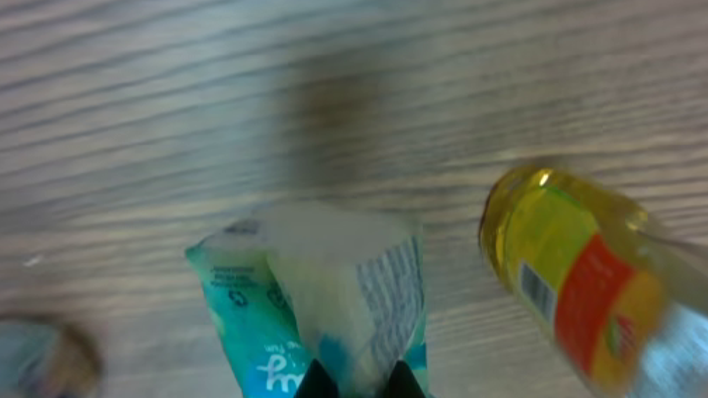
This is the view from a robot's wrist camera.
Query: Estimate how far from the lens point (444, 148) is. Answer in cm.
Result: 21.3 cm
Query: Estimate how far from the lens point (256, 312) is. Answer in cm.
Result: 9.8 cm
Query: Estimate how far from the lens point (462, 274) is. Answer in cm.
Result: 23.5 cm
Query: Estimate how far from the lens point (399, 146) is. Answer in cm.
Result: 21.1 cm
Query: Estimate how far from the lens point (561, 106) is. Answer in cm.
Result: 21.1 cm
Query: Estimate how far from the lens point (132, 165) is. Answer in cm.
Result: 20.5 cm
